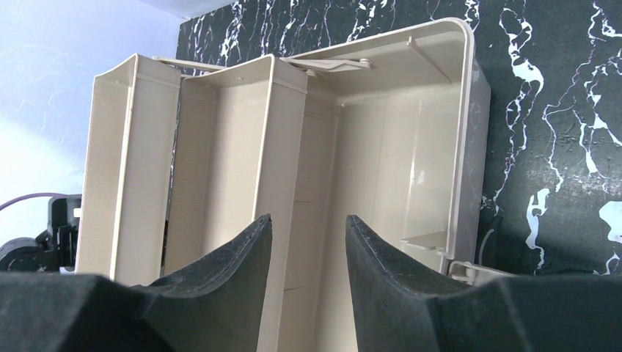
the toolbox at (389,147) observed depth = 36 centimetres
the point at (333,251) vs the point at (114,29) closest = the point at (333,251)
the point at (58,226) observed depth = 48 centimetres
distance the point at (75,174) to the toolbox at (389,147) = 73 centimetres
